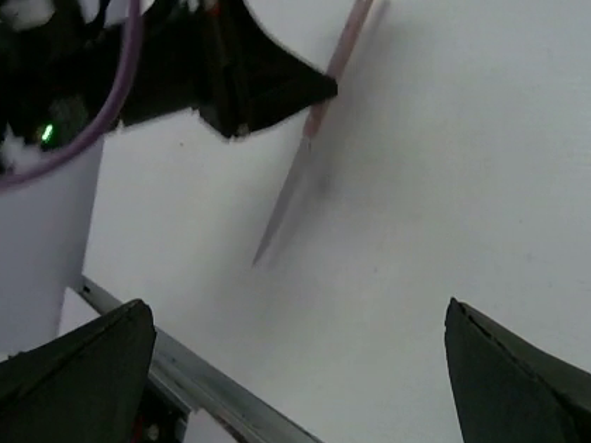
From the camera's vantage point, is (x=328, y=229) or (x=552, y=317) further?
(x=328, y=229)

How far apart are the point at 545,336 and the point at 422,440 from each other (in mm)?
105

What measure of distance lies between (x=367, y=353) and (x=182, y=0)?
254 mm

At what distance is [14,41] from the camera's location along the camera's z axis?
0.29 m

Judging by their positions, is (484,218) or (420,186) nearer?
(484,218)

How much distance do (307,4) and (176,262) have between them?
0.30m

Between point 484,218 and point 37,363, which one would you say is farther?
point 484,218

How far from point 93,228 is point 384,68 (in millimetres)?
576

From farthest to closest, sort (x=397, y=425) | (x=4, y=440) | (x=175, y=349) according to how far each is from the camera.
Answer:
(x=175, y=349), (x=397, y=425), (x=4, y=440)

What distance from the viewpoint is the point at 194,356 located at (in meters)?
0.56

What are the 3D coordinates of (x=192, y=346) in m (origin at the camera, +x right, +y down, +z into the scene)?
(-0.105, 0.128, 0.563)

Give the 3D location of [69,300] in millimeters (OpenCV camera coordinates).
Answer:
(-347, 122, 857)

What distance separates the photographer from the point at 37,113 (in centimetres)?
31.3

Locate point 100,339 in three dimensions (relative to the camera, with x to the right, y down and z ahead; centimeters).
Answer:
(-3.9, 2.4, 11.2)

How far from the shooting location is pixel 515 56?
319mm

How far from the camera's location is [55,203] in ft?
2.81

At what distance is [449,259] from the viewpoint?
1.100 ft

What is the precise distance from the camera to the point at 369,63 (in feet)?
1.36

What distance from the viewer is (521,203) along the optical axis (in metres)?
0.30

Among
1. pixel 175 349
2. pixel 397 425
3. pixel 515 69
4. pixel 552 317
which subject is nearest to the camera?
pixel 552 317

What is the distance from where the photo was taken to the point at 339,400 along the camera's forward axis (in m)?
0.39

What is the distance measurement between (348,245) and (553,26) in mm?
194

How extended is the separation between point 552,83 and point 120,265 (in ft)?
1.92
